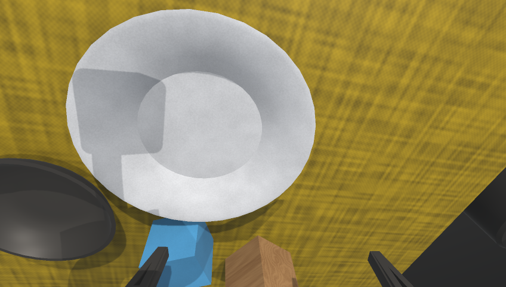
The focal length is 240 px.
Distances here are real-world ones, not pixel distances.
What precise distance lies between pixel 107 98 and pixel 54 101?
3.8cm

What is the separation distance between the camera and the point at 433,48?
14.3 centimetres

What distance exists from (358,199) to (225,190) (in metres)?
0.12

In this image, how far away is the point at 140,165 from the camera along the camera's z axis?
0.16 meters

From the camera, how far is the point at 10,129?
145 millimetres

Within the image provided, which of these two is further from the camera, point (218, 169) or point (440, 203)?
point (440, 203)

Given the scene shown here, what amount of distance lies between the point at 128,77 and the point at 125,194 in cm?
7.9

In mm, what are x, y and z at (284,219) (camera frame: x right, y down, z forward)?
(28, 68, 215)

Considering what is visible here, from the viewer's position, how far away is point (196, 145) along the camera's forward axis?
16.0 cm

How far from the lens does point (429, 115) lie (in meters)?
0.17

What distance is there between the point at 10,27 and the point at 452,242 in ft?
8.59

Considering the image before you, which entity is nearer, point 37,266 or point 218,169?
point 218,169

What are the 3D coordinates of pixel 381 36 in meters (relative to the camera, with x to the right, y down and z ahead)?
(0.073, -0.061, 0.136)

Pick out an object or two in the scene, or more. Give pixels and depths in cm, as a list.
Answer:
- plate [190, 115]: 14.7 cm
- cube [183, 252]: 16.9 cm
- block [260, 266]: 20.0 cm
- bowl [51, 212]: 17.9 cm

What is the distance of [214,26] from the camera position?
4.36 inches

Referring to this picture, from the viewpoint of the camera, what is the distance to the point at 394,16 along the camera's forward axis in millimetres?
131

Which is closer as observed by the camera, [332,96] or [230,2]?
[230,2]

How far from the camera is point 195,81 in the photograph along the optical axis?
136mm
